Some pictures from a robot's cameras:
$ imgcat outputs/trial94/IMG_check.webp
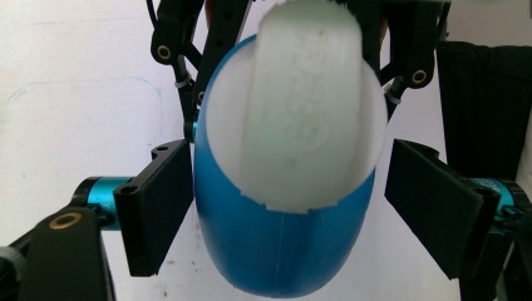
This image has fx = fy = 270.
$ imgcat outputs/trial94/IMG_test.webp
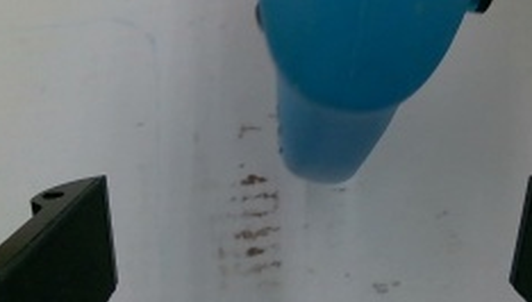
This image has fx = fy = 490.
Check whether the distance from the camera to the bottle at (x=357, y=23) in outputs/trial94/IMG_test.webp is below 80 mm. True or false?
false
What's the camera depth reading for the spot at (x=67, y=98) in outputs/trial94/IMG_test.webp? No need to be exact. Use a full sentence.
The spot at (x=67, y=98) in outputs/trial94/IMG_test.webp lies at roughly 336 mm from the camera.
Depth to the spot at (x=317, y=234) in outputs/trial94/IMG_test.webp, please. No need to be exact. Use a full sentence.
The depth of the spot at (x=317, y=234) in outputs/trial94/IMG_test.webp is 300 mm.
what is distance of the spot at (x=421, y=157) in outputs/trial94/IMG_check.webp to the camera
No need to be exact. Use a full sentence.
Seen from the camera, the spot at (x=421, y=157) in outputs/trial94/IMG_check.webp lies at a depth of 89 mm.
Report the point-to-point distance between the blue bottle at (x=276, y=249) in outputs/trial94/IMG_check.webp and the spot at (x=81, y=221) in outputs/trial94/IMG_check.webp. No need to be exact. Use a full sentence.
The estimated distance from the spot at (x=81, y=221) in outputs/trial94/IMG_check.webp to the blue bottle at (x=276, y=249) in outputs/trial94/IMG_check.webp is 51 mm.
